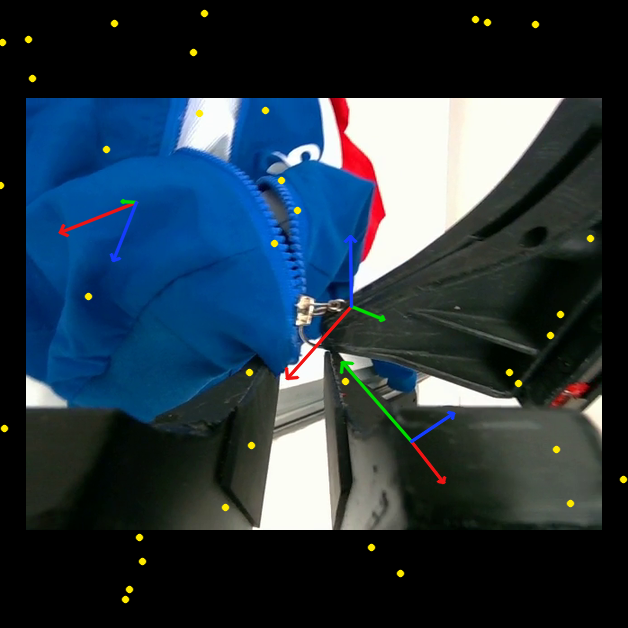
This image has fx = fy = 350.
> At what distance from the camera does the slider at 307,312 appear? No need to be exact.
Approximately 134 mm.
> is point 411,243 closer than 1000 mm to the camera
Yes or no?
yes
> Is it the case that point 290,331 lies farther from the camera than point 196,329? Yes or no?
no
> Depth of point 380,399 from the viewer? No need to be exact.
Roughly 93 mm.
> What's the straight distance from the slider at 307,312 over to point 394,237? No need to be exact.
Approximately 405 mm.
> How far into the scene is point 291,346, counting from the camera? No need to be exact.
Around 126 mm.
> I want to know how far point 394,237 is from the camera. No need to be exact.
Around 505 mm.
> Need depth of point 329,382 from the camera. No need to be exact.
107 mm from the camera.
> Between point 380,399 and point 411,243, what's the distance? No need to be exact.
approx 492 mm
